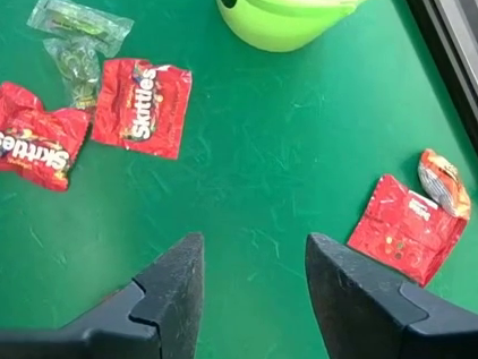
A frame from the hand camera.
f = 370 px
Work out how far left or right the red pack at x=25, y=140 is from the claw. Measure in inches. 6.6 in left
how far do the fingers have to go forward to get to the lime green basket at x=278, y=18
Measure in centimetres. 20.4 cm
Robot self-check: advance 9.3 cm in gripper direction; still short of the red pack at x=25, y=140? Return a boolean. true
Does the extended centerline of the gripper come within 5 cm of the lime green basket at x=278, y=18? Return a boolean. false
